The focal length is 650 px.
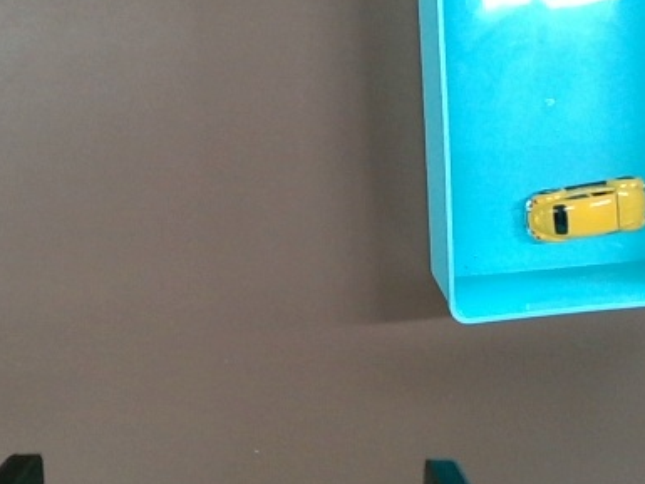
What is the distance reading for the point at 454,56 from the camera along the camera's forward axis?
0.572m

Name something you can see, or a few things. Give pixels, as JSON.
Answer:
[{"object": "bin", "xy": [429, 104]}]

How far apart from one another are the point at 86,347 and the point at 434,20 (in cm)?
41.7

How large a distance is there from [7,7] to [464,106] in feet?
1.327

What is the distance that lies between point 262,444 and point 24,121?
371 millimetres

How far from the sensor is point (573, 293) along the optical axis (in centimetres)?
53.9

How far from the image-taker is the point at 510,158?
59.3 centimetres

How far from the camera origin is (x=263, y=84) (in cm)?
56.2

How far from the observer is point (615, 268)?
0.594 m

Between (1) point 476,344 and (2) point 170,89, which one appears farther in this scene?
(1) point 476,344

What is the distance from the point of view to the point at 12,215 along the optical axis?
56.6cm

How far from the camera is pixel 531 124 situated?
589 mm

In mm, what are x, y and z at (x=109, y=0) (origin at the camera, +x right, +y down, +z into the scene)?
(-181, -206, 539)

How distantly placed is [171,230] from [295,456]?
0.251 m

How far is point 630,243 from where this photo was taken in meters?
0.608

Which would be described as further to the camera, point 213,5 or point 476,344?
point 476,344

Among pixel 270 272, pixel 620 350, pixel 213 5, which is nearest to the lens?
pixel 213 5

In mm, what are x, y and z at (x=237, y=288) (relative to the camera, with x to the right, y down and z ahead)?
(-79, 43, 595)
